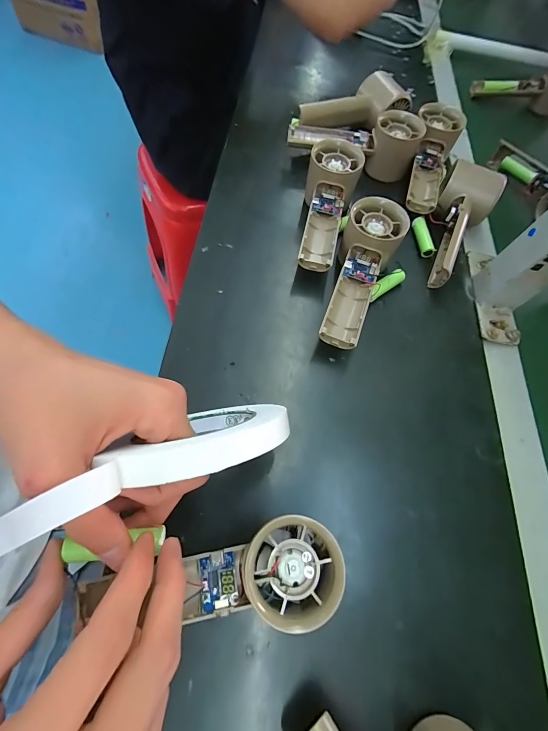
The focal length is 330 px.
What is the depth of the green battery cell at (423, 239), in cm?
37.1
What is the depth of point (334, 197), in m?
0.322
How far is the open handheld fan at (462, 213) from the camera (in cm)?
35.8
